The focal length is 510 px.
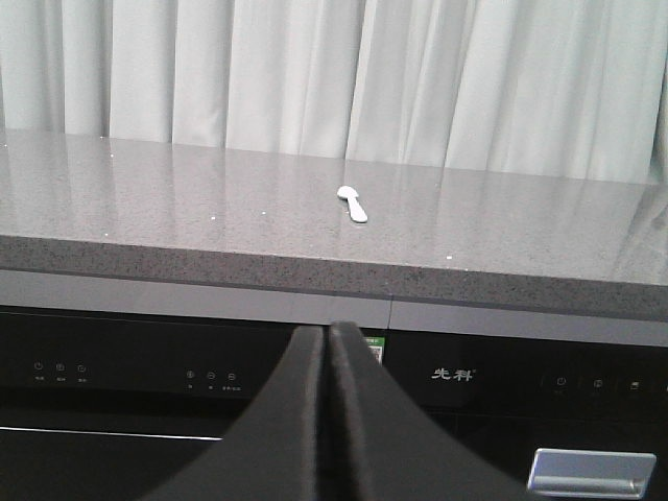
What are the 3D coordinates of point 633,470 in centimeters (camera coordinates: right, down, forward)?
(41.0, 32.0, 68.5)

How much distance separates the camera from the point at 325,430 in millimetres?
115

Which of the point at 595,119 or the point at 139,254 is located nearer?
the point at 139,254

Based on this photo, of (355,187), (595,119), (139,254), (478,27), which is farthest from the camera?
(595,119)

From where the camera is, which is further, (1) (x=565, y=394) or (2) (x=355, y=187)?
(2) (x=355, y=187)

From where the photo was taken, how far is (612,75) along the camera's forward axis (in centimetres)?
114.6

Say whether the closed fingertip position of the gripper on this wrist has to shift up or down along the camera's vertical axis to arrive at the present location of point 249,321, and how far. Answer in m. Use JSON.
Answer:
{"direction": "down", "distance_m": 0.079}

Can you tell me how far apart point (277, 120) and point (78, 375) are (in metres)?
0.71

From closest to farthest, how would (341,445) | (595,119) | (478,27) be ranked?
1. (341,445)
2. (478,27)
3. (595,119)

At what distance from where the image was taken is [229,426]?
0.63 metres

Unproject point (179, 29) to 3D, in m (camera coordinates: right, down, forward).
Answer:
(-0.296, -0.410, 1.076)

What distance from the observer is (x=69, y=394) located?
2.025 feet

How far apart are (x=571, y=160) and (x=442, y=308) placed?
77.4cm

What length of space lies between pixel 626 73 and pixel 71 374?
1.21m

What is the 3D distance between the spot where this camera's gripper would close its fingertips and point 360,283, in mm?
457

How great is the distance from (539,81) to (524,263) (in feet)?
2.26

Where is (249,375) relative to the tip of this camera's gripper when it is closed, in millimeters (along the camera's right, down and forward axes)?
(-87, 147, 502)

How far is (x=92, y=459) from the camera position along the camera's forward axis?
2.096 feet

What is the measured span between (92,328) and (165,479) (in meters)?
0.22

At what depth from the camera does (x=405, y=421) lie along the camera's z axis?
0.08m

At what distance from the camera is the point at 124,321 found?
59.3 cm

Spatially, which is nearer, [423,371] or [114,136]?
[423,371]

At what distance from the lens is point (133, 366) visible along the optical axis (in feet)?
2.00

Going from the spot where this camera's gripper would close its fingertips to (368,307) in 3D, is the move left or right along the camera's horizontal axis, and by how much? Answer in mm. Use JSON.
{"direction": "right", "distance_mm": 54}

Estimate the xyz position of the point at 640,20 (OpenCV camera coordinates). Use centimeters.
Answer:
(67.5, -44.1, 110.3)

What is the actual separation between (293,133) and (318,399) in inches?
43.22

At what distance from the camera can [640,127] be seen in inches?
45.89
